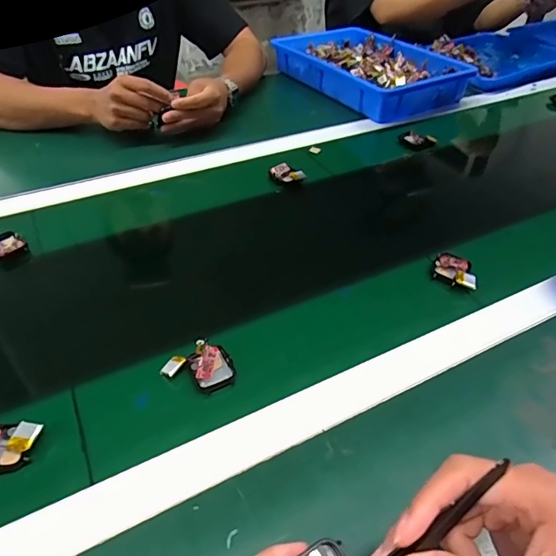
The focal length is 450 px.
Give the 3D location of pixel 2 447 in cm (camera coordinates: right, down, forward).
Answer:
(-21.5, 13.3, 35.2)

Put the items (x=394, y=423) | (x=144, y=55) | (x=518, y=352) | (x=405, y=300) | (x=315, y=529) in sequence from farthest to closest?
(x=144, y=55), (x=405, y=300), (x=518, y=352), (x=394, y=423), (x=315, y=529)

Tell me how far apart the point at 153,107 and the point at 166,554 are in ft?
1.980

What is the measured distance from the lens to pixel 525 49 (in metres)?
1.084

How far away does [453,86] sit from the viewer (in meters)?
0.833

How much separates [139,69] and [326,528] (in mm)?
926

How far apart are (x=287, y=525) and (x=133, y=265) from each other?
0.913m

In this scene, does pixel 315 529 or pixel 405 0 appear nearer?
pixel 315 529

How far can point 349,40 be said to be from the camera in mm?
1030

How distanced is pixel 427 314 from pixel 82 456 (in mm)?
368

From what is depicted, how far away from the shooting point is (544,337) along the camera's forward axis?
0.446 metres

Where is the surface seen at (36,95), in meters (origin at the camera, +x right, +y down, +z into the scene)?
(-0.382, -0.289, 0.713)

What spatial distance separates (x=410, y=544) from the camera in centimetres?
22.4

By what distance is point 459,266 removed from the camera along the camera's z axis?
0.513m

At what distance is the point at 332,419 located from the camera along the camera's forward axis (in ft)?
1.941

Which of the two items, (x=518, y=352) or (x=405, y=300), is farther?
(x=405, y=300)

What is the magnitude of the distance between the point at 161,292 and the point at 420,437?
0.898 m

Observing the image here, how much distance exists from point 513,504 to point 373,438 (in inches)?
5.73

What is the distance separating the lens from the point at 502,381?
0.400 metres

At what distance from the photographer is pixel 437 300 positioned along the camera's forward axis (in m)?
0.507

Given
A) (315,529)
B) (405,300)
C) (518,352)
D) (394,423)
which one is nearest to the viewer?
(315,529)

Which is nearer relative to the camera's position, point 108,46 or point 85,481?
point 85,481

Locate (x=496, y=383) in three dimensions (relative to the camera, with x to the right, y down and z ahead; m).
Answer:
(0.194, 0.093, 0.399)
